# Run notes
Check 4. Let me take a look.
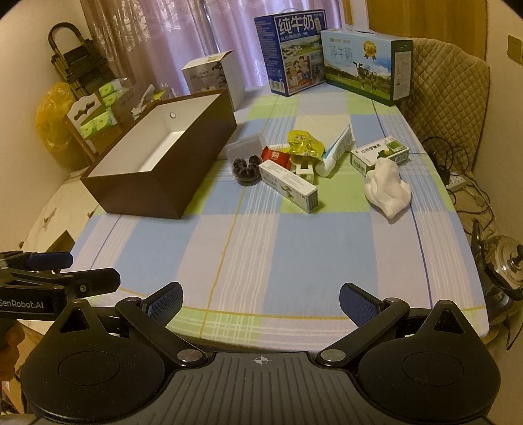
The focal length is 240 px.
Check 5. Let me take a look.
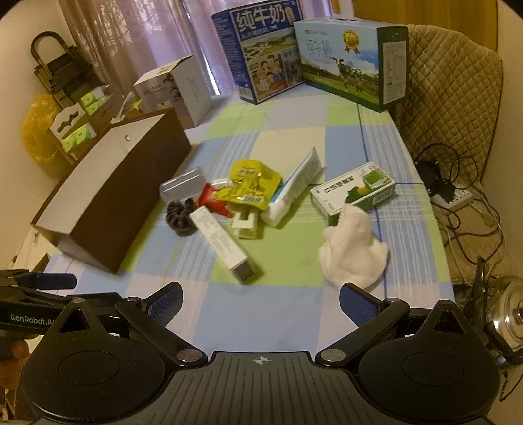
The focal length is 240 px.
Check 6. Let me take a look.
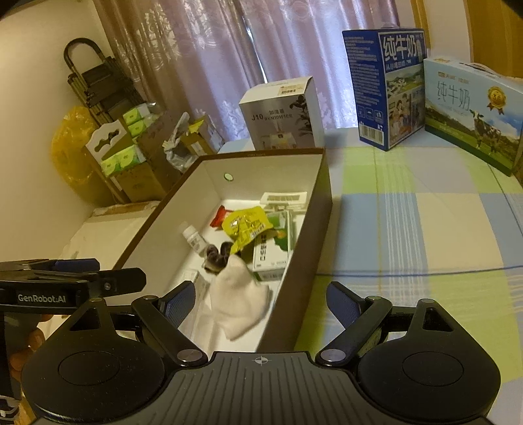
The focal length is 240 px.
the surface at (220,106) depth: 149 cm
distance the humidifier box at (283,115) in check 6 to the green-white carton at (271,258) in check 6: 27 cm
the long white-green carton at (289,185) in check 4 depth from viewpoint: 38 cm
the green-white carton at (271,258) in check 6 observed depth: 34 cm
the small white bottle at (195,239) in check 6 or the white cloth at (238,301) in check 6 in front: the white cloth
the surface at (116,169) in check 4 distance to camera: 52 cm
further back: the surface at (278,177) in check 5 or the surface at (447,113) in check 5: the surface at (447,113) in check 5
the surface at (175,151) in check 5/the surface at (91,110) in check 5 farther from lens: the surface at (91,110) in check 5
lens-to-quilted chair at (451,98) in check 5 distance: 49 cm
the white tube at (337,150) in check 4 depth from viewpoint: 44 cm
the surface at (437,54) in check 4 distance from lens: 50 cm
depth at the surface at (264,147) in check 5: 47 cm
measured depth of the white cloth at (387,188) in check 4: 33 cm
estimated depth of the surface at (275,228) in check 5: 34 cm
